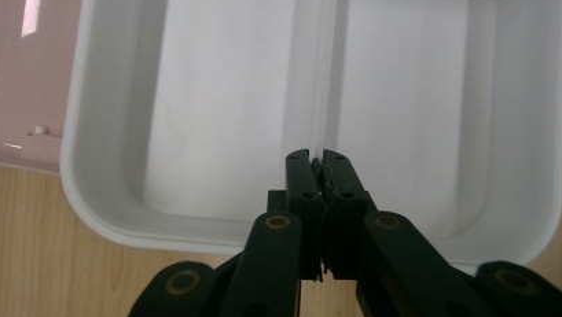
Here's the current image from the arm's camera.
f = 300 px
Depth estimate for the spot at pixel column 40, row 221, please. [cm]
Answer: Its depth is about 30.2 cm.
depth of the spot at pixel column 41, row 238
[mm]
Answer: Roughly 301 mm.
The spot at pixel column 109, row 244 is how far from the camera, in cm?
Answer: About 29.4 cm.
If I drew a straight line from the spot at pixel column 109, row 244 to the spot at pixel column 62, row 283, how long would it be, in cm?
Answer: approx 6.4 cm
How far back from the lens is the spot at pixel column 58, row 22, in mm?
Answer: Its depth is about 255 mm.
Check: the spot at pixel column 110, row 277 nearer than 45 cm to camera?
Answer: yep
